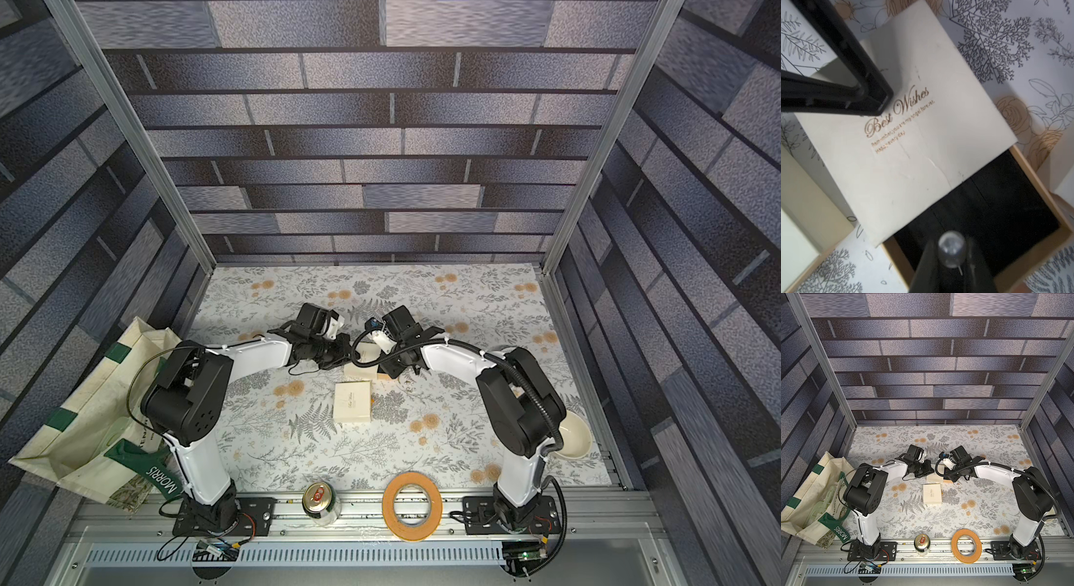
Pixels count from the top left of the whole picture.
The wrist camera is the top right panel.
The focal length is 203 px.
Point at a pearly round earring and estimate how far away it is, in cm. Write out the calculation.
Pixel: (951, 249)
Edges: (938, 252), (965, 252)
Span in the image = 965 − 938 = 27 px
True span ≈ 1.2 cm
Depth = focal length × true span / span in the image = 203 × 1.2 / 27 = 9.0 cm
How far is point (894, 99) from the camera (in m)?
0.111
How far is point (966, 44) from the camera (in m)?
0.148
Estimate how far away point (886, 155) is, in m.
0.109
